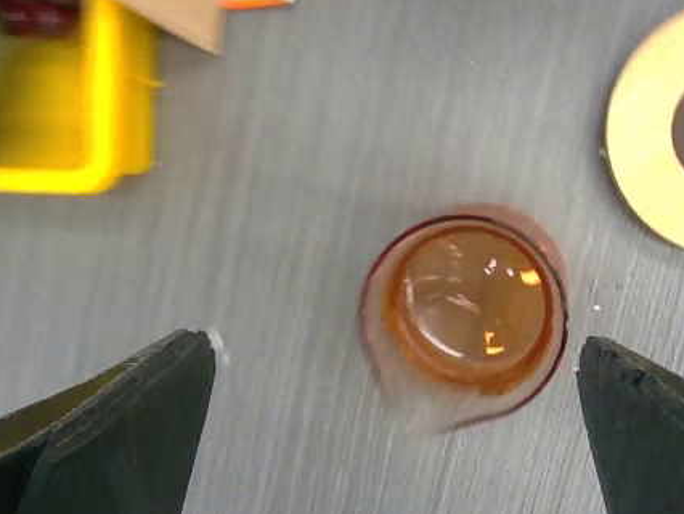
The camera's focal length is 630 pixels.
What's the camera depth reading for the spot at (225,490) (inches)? 15.0
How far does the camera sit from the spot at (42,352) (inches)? 16.2
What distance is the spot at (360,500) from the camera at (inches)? 14.1
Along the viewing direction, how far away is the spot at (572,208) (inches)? 12.6
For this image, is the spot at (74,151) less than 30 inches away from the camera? yep
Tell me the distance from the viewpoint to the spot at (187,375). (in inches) 5.3
